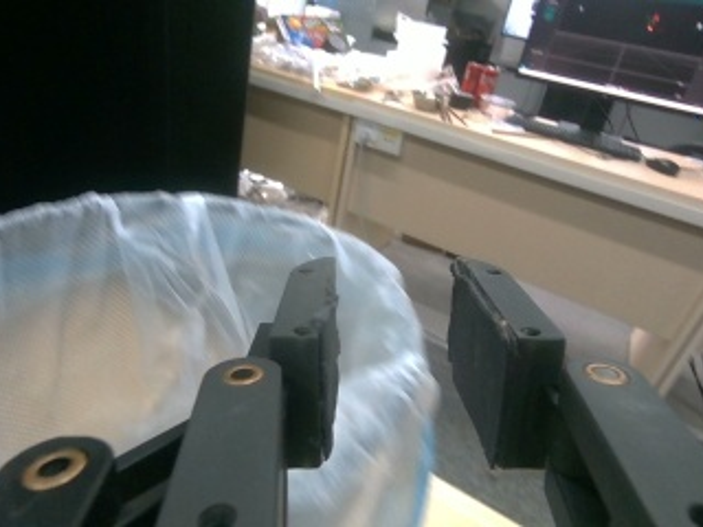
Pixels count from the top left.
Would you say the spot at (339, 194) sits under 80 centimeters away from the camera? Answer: No
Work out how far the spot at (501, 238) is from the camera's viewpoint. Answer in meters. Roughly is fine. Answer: 1.52 meters, roughly.
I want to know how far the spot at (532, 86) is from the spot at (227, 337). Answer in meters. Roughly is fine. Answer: About 1.69 meters.
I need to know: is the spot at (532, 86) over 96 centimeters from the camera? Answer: Yes
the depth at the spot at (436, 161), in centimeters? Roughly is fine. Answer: The camera is 153 centimeters from the spot at (436, 161).
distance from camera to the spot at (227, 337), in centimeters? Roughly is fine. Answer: Approximately 35 centimeters.
